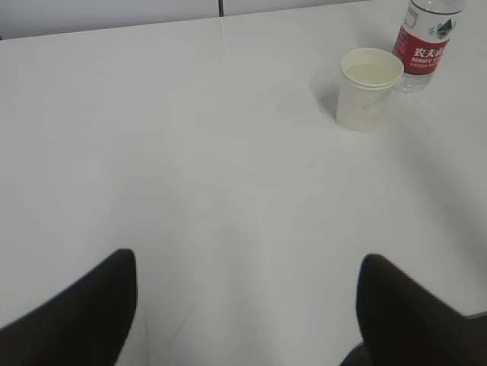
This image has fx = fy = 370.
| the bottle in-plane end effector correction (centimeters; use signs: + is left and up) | (-21, +8) |
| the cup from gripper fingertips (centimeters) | 38 |
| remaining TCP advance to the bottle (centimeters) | 37 |
